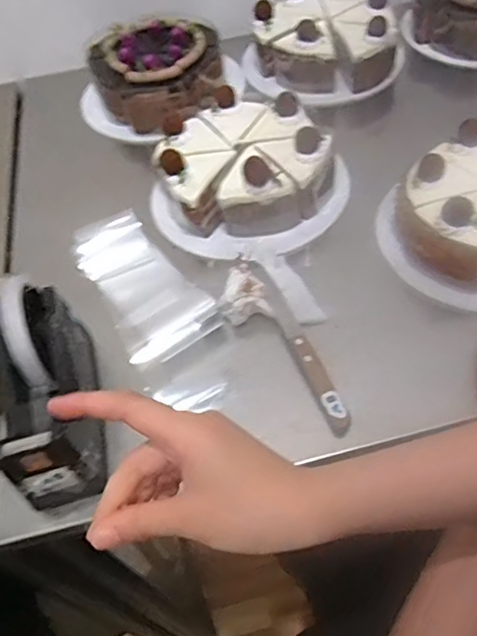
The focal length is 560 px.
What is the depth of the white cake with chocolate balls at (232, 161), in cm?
58.3
